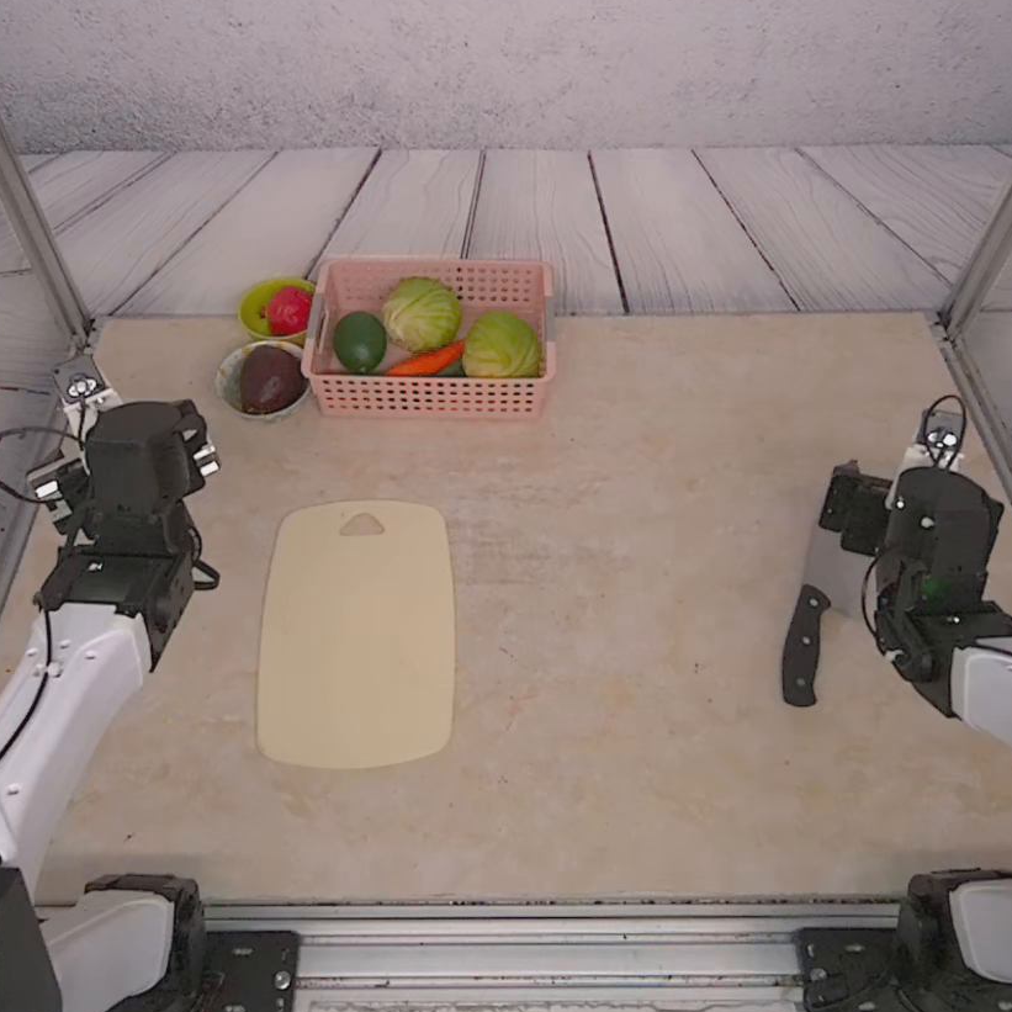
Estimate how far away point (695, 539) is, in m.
1.02
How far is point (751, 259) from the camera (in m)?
1.20
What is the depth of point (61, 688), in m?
0.51
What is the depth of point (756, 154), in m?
1.08
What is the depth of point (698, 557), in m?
1.00
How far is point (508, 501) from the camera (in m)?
1.05
